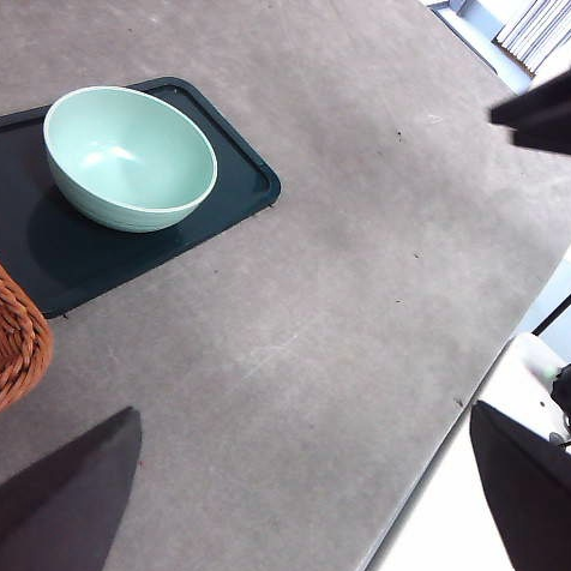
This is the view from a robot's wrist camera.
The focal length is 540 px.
1. A crop window starts centred on the image; to bring it closer to the bowl at x=132, y=162, should it slide right or left?
(1) left
(2) right
1
2. Would cropping away the right half of this picture keep the bowl at x=132, y=162 in view?
(1) yes
(2) no
1
